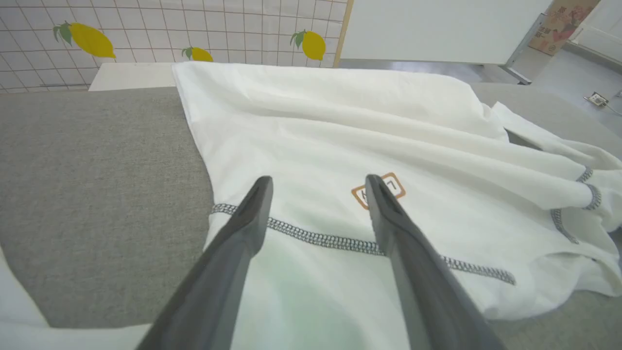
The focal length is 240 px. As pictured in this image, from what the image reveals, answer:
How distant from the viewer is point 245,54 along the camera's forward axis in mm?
712

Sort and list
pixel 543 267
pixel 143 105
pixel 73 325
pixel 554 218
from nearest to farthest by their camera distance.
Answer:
pixel 73 325
pixel 543 267
pixel 554 218
pixel 143 105

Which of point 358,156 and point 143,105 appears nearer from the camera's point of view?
point 358,156

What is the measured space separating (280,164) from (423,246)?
0.416 ft

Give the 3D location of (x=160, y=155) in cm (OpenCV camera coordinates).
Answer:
(-11.6, -0.8, 18.3)

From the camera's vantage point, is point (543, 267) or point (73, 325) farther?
point (543, 267)

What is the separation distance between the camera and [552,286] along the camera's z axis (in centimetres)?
14.7

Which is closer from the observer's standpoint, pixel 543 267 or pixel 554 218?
pixel 543 267

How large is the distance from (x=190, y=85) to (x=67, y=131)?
107mm

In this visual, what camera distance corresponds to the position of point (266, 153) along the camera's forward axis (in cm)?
18.9

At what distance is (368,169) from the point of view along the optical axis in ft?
0.633

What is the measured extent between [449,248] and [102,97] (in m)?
0.331

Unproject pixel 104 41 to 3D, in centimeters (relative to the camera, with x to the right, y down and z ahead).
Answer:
(-52.1, -31.7, 57.8)

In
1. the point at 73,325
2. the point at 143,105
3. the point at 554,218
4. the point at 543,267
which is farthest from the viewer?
the point at 143,105

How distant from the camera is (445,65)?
4.233 ft

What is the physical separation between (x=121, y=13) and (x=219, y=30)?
0.743 feet

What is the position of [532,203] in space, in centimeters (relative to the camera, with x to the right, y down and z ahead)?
(18.5, 3.1, 18.9)

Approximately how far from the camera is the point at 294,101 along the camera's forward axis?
217mm

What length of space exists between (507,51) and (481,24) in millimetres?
329

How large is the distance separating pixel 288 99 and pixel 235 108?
0.049 metres

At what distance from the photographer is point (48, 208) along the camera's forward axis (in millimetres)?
142

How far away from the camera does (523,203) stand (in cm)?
19.1

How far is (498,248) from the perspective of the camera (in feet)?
0.532
